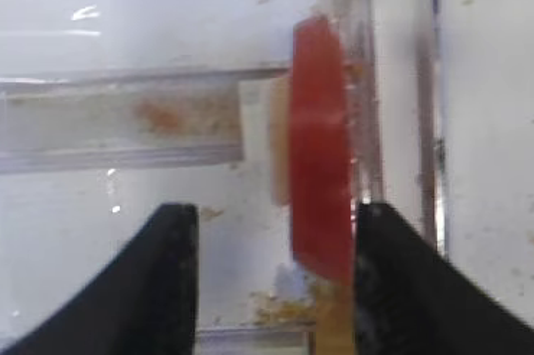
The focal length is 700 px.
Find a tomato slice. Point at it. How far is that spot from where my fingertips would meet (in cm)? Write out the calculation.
Where the fingertips would meet: pixel (278, 253), depth ≈ 12.1 cm
Tomato slice: pixel (319, 134), depth ≈ 18.5 cm
Ahead = object depth − fingertip depth = 18.5 − 12.1 = 6.4 cm
Right of the fingertips ≈ 1.1 cm
Down from the fingertips ≈ -1.6 cm
Total distance = √(ahead² + right² + down²) = √(6.4² + 1.1² + (-1.6)²) = 6.7 cm
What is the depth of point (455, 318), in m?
0.080
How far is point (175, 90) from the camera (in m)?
0.258
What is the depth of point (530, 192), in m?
0.262
